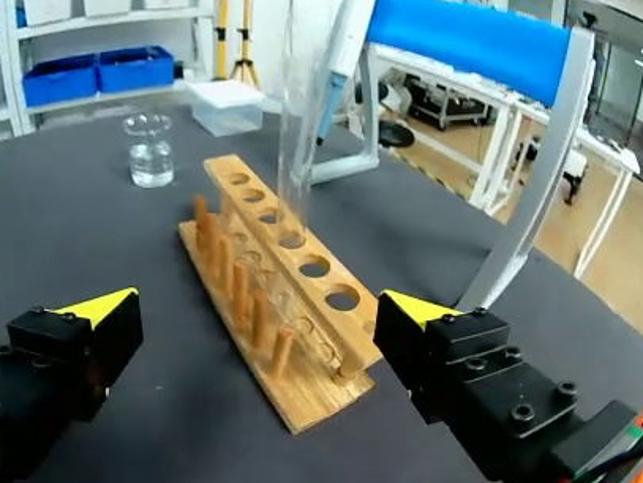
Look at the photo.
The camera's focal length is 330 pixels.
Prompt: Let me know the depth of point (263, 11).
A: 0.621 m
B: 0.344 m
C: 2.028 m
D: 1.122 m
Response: C

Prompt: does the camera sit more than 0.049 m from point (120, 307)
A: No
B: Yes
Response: B

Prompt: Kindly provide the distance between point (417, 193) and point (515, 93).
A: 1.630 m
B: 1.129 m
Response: A

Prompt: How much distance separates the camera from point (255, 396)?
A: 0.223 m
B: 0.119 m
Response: A

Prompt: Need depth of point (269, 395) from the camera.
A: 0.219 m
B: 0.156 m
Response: A

